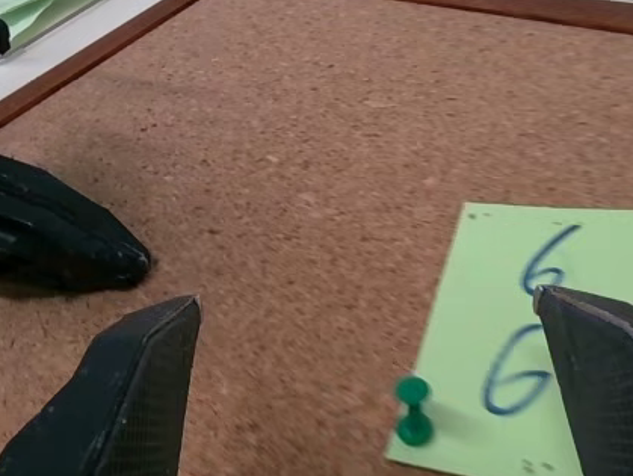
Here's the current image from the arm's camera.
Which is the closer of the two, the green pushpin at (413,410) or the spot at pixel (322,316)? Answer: The closer one is the green pushpin at (413,410).
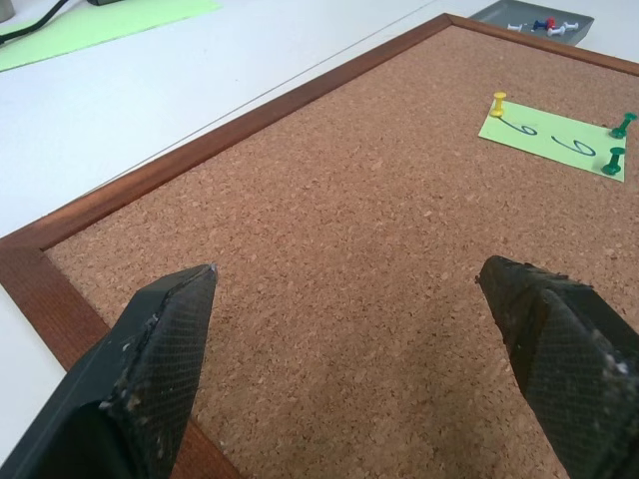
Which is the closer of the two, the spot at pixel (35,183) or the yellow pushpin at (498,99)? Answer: The closer one is the spot at pixel (35,183).
